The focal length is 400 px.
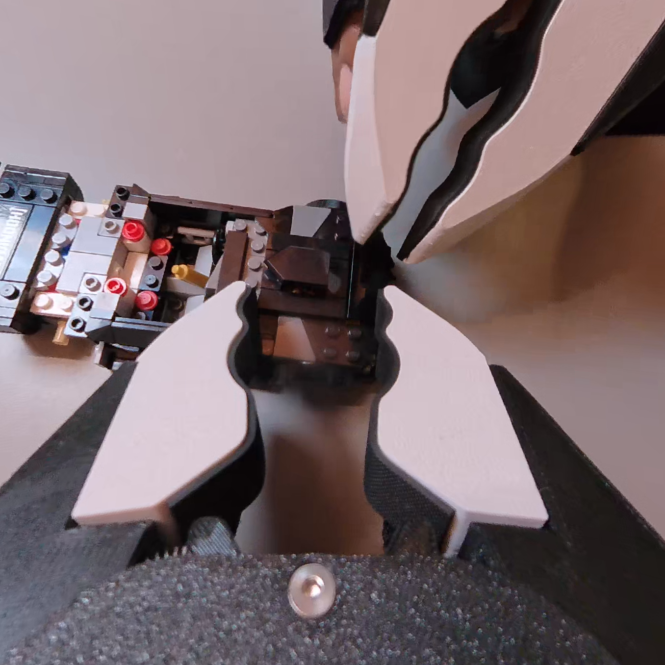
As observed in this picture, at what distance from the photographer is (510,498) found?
0.07m

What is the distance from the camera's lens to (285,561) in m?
0.05

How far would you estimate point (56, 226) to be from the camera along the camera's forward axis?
14.6 cm

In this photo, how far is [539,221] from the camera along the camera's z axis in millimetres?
205

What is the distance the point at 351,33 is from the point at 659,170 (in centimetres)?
21.0

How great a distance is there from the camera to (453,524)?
0.06 meters

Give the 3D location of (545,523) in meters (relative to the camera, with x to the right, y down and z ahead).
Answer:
(0.033, 0.029, 0.064)

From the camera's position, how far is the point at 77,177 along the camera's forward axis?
0.18 metres

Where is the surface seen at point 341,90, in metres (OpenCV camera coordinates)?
(0.003, -0.080, 0.126)

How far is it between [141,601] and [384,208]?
0.10 meters

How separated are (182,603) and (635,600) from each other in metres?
0.06

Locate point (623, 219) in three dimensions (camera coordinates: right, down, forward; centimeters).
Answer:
(15.3, -6.1, 21.2)

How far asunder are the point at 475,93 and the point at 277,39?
0.12m

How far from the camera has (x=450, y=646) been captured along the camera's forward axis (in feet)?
0.15

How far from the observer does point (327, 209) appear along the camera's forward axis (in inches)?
6.01

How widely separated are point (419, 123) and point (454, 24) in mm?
23

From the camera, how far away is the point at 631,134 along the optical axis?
231 millimetres

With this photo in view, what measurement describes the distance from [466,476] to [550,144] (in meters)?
0.10
